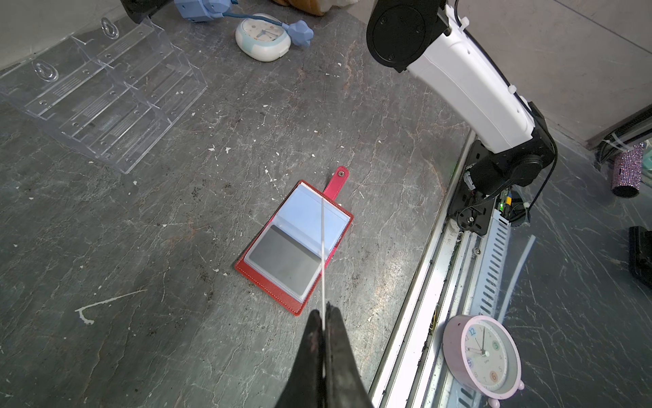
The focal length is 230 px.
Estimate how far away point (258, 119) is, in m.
0.414
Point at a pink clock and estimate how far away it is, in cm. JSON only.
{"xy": [481, 353], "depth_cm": 29.4}
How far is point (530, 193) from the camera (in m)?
0.462
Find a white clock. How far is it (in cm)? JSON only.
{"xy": [263, 40], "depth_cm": 46.0}
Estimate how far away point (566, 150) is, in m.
0.540
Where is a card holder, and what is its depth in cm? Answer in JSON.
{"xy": [279, 262], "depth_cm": 30.9}
